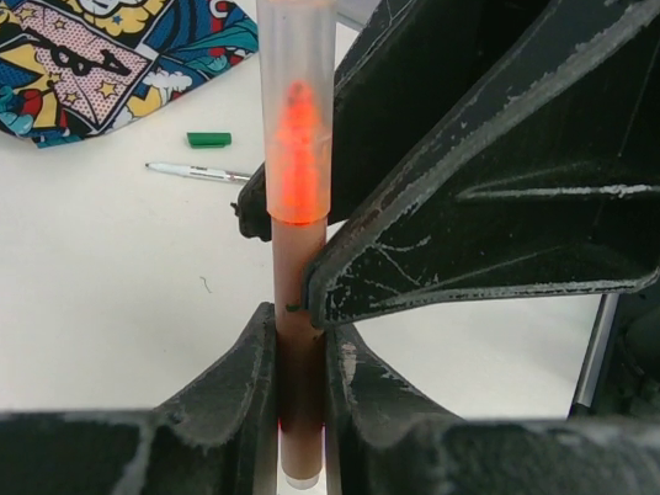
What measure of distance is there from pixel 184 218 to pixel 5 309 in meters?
0.156

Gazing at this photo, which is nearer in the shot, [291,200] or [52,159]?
[291,200]

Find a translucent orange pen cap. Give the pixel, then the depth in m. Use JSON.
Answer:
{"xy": [297, 110], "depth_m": 0.088}

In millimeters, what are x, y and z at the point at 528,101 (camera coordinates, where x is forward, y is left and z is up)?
(92, -34, 25)

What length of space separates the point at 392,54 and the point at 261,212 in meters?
0.047

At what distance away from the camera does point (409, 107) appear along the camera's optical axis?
132 millimetres

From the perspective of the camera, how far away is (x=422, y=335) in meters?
0.446

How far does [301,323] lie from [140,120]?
45.7cm

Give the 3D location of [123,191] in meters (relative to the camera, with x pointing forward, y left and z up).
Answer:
(0.466, 0.184, 0.050)

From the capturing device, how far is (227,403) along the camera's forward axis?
80mm

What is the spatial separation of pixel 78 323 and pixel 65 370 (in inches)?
1.45

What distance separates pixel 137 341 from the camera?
40.4 cm

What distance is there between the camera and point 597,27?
8.8cm

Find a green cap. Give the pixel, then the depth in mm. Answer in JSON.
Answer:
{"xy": [208, 139], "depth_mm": 500}

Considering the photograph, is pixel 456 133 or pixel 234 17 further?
pixel 234 17

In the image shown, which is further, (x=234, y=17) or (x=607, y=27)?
(x=234, y=17)

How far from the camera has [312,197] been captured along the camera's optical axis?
0.317ft

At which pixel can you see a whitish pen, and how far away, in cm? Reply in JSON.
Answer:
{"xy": [197, 171], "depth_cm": 48.4}

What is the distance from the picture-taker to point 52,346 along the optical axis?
391 millimetres

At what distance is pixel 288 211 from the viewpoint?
0.097 meters
